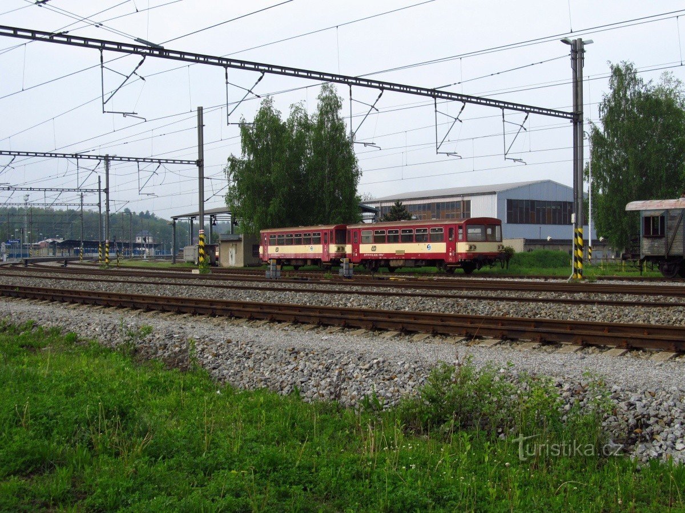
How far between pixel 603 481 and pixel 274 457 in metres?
2.73

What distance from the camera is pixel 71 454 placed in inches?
215

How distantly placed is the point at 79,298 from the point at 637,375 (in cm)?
1737

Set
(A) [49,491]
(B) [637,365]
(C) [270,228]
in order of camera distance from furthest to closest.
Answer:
(C) [270,228], (B) [637,365], (A) [49,491]

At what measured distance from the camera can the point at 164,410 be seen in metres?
7.04

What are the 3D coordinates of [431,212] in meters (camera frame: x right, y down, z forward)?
(9.47, -4.72, 68.69)

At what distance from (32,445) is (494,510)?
150 inches

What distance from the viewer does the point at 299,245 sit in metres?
40.6

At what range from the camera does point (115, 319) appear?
50.7 feet

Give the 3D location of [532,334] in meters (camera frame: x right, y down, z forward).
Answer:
(3.33, 1.37, 11.31)

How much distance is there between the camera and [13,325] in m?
15.3

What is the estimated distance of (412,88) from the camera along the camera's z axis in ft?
73.0

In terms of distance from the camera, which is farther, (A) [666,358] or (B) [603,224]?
(B) [603,224]

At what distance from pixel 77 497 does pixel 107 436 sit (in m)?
1.15

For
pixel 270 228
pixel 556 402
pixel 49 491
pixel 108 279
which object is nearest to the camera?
pixel 49 491

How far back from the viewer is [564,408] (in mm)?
6785

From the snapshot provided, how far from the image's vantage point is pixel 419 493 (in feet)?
15.7

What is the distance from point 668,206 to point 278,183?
96.5 feet

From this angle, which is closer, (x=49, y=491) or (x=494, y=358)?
(x=49, y=491)

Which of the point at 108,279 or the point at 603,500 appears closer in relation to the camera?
the point at 603,500

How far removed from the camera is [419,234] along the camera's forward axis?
3338cm

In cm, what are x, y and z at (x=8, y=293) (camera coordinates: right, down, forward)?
(-1246, 137, 2402)

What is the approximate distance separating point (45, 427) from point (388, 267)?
30.2 m
